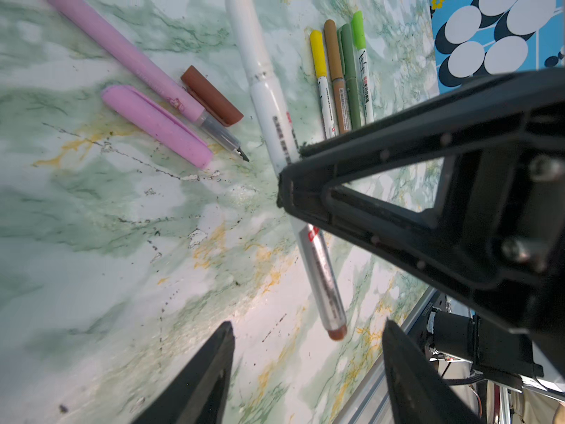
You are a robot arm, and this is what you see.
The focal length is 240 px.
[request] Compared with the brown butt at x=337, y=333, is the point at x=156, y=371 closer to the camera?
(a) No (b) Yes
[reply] a
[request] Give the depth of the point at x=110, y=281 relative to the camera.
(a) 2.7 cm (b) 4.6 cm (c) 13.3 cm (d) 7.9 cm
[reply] c
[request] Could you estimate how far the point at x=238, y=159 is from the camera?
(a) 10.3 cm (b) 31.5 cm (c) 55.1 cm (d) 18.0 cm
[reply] d
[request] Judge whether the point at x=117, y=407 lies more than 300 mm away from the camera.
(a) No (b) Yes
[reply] a
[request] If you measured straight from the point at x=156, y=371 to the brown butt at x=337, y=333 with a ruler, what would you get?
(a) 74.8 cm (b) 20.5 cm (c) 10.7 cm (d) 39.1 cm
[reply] c
